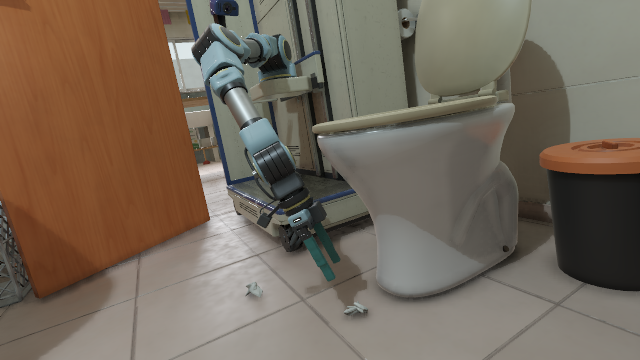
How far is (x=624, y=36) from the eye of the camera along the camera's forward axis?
72.9 cm

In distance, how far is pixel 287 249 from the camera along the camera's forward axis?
1055 mm

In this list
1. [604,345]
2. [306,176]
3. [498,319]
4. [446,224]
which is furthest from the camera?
[306,176]

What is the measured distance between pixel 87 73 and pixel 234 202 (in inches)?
30.25

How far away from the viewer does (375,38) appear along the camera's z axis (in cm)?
110.6

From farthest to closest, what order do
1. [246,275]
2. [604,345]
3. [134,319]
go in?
[246,275] → [134,319] → [604,345]

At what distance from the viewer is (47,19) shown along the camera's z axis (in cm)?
106.6

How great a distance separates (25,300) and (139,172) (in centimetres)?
54.9

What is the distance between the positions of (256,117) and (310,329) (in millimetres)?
449

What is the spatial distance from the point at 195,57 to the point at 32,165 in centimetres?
71.2

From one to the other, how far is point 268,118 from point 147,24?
2.203 ft

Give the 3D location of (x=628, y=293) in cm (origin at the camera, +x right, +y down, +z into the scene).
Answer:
(58.5, 21.5, 60.3)

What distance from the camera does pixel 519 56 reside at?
932mm

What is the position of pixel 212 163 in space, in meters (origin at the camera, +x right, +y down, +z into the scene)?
(-1.771, -0.272, 5.238)

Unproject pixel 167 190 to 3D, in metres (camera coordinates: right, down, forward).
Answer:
(-0.681, 0.047, 1.419)

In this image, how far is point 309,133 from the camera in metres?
1.414

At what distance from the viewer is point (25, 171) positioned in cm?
99.4

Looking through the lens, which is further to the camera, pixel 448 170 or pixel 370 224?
pixel 370 224

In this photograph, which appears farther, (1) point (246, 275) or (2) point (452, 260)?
(1) point (246, 275)

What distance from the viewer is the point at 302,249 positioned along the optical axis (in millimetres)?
1072

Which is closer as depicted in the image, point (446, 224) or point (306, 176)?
point (446, 224)

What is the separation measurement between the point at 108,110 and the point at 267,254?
2.725ft

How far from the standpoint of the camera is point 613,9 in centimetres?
73.5
